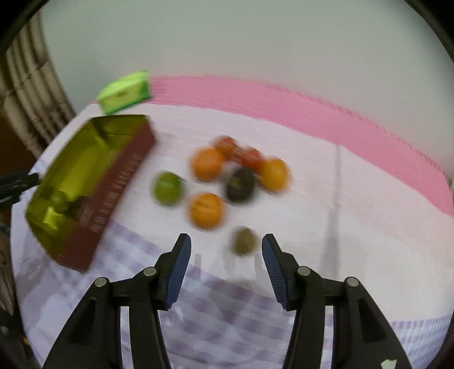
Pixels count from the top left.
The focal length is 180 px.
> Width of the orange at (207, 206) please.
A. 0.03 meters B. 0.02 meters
A. 0.03 meters
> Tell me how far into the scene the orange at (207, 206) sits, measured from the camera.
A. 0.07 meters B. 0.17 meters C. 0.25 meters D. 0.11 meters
B. 0.17 meters
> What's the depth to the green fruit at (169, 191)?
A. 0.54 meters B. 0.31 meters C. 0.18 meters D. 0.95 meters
C. 0.18 meters
